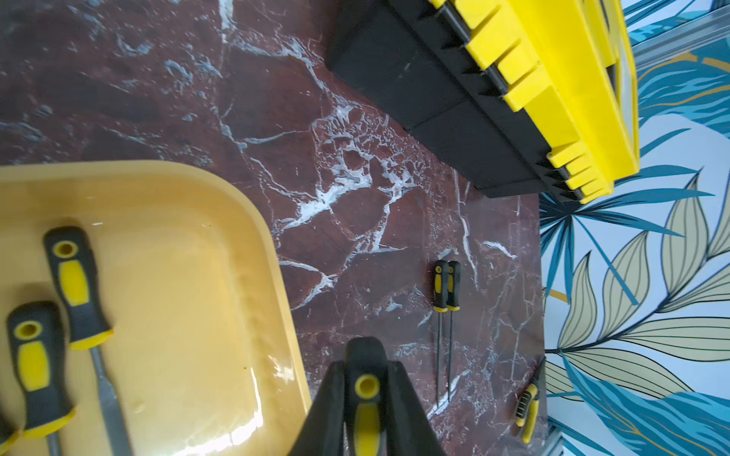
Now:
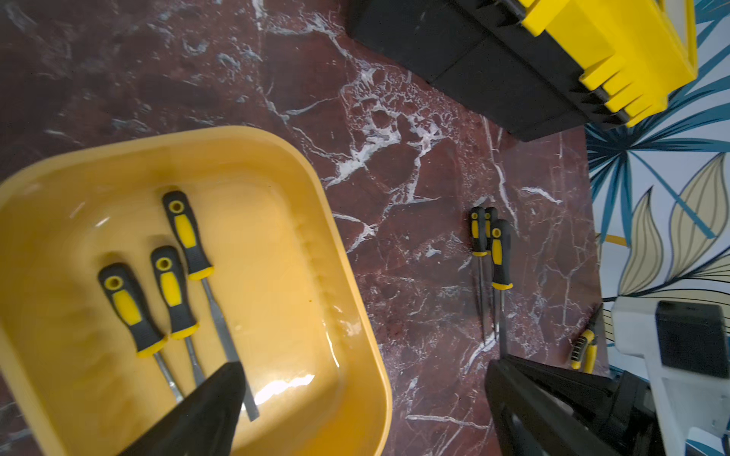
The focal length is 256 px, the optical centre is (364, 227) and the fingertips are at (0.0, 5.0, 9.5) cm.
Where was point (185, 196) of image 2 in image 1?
[84, 234]
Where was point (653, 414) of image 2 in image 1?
out of view
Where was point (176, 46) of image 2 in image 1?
[106, 41]
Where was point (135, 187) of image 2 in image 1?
[10, 217]
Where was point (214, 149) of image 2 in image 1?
[130, 185]
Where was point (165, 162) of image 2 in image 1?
[60, 193]
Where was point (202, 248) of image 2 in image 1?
[99, 305]
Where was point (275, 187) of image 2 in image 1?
[216, 229]
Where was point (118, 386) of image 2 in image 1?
out of view
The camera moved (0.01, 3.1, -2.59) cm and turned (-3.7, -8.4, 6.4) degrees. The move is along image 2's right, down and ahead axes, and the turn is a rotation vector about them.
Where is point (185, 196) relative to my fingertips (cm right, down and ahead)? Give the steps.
Same point in image 1: (84, 234)
Lens distortion: small
Corrected for the turn = (84, 234) rotated by (3.7, 8.4, -6.4) degrees = (157, 243)
Shift in y = 243 - 196 = 47 px
Pixels from centre = 243 - 227 = 16 px
Depth = (focal length * move down - pixels from centre * move ahead) / shift = (256 * 3.1 - 16 * (-2.59)) / 47 = (793.6 - (-41.44)) / 47 = 835.04 / 47 = 17.8 cm
Right of the camera ≈ -12.5 cm
Down from the camera ≈ -2.0 cm
From the fingertips = (right, down, depth) - fingertips = (-12.5, -2.0, 17.8) - (0.0, 5.0, 9.5) = (-12.5, -7.0, 8.3) cm
Between the fingers? no
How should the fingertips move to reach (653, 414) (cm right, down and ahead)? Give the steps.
Same point in image 1: out of view, so can't triangulate
Depth ≈ 17.8 cm
Right of the camera ≈ 20.2 cm
Down from the camera ≈ 12.3 cm
From the fingertips = (right, down, depth) - fingertips = (20.2, 12.3, 17.8) - (0.0, 5.0, 9.5) = (20.2, 7.3, 8.3) cm
Between the fingers? no
